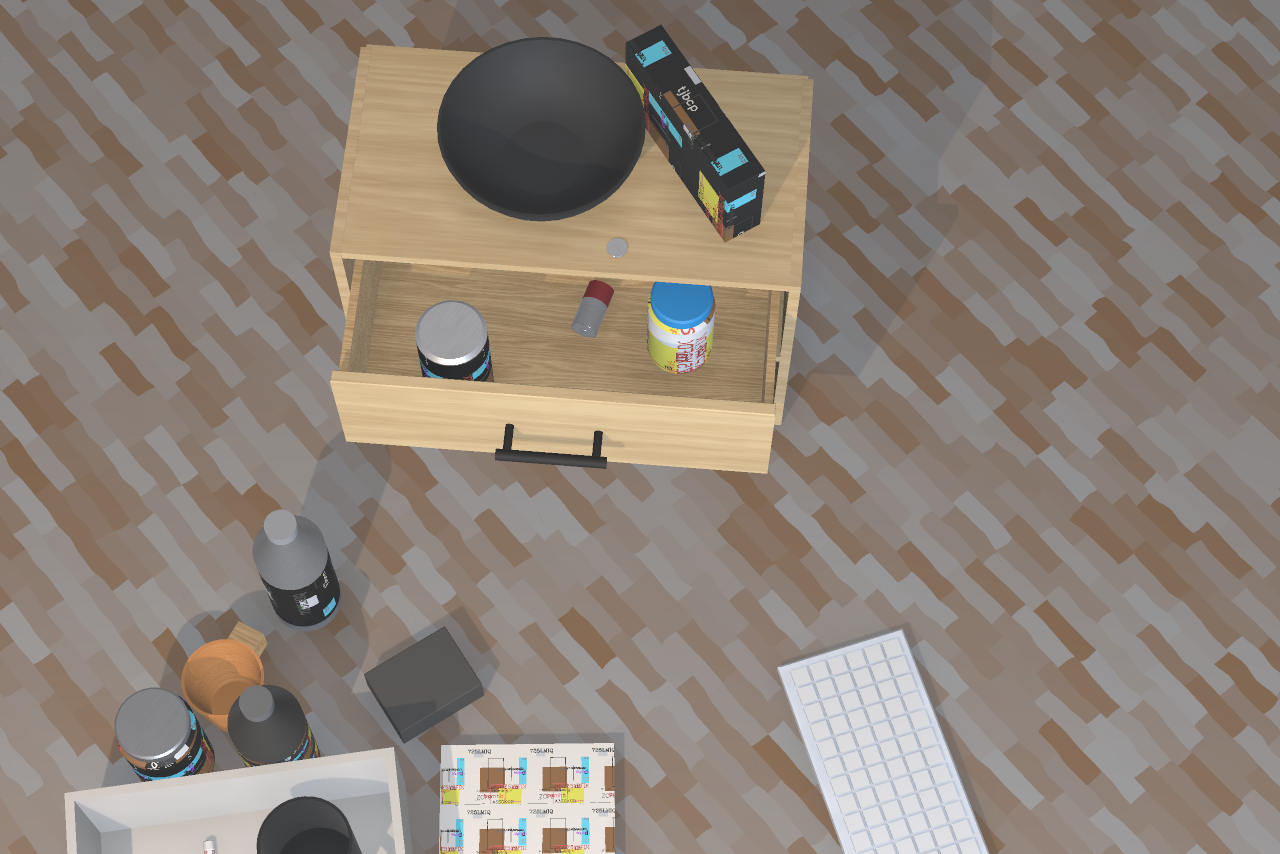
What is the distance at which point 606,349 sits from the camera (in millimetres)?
2280

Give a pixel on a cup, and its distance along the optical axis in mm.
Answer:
(220,678), 2293 mm

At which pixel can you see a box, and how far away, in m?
(424, 684), 2.272 m

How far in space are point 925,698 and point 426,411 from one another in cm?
56.4

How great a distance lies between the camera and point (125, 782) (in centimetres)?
227.1

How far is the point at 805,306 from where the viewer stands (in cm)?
248.1

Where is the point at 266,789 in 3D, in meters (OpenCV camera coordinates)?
(-0.347, 0.337, 2.198)

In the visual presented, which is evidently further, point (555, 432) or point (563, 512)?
point (563, 512)

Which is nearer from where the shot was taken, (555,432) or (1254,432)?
(555,432)

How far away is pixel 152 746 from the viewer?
2145 mm

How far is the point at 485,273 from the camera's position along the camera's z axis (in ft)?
7.588

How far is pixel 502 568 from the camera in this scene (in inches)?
92.97

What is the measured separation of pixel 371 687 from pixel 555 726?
18.2 cm

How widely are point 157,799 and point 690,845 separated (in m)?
0.501

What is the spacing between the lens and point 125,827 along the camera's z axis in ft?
7.364

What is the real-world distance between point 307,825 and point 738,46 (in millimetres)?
978

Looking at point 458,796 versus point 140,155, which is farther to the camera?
point 140,155

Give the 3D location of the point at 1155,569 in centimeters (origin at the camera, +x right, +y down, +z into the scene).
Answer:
(51.6, 14.3, 236.4)

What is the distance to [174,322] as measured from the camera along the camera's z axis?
2.471 metres
